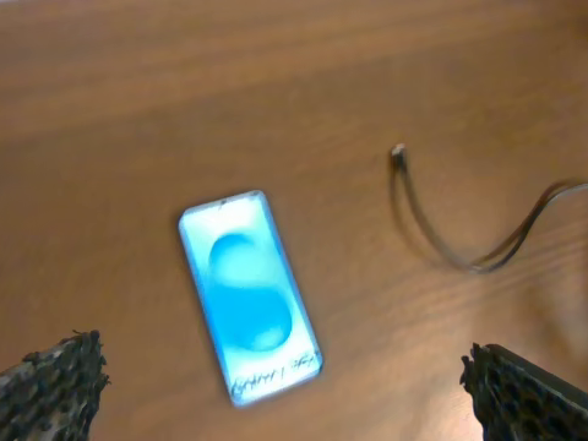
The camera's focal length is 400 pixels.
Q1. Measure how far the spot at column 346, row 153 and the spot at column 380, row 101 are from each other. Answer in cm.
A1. Approximately 7.7 cm

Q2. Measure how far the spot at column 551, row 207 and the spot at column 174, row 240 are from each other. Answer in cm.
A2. Approximately 37.9 cm

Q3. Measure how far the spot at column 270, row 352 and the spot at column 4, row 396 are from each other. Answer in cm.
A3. Approximately 25.9 cm

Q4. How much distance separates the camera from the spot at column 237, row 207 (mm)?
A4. Approximately 344 mm

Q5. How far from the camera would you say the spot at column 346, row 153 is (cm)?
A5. Approximately 38.8 cm

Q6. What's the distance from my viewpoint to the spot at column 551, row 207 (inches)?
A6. Approximately 16.2 in

